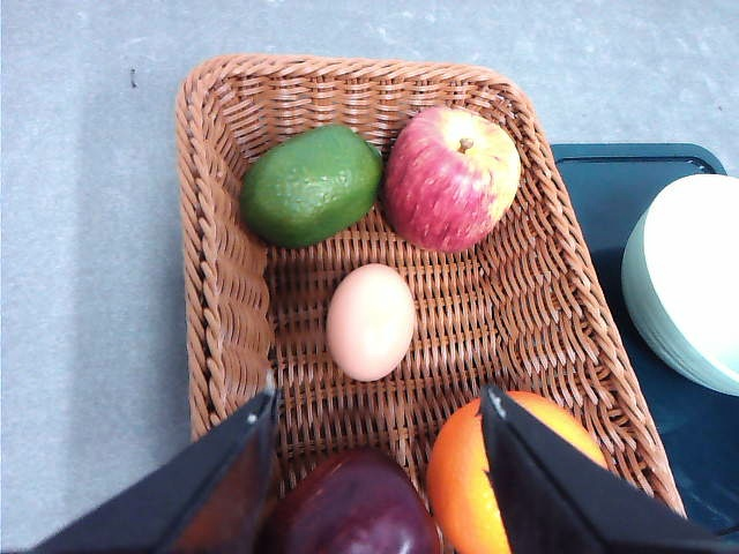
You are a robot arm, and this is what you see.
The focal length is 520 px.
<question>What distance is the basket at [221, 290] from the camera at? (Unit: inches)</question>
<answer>about 8.9 inches</answer>
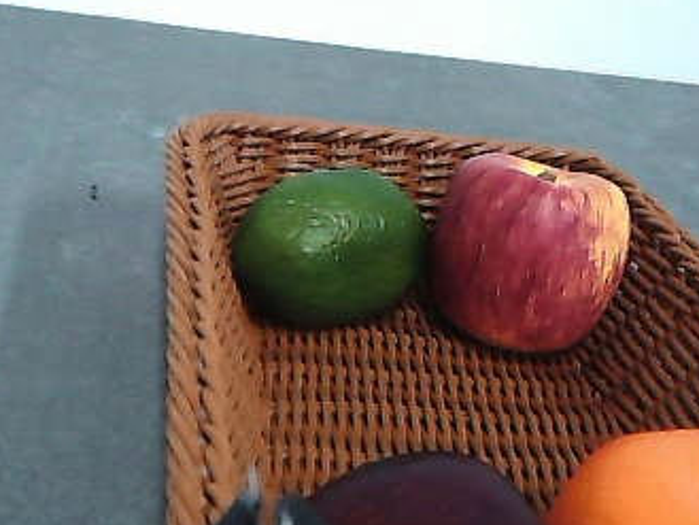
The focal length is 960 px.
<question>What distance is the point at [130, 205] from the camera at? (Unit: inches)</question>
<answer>about 17.9 inches</answer>
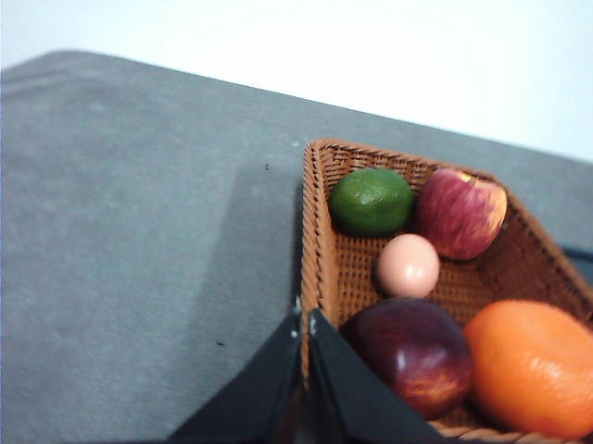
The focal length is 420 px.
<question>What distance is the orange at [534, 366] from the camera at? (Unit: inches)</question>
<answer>about 8.1 inches</answer>
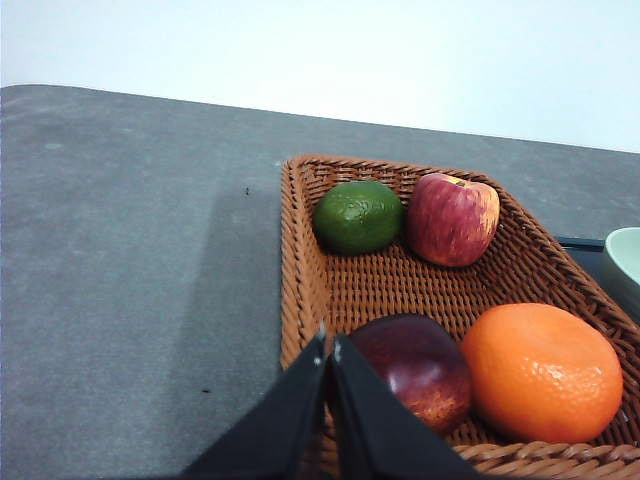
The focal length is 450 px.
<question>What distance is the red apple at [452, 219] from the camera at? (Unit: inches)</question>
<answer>about 13.3 inches</answer>
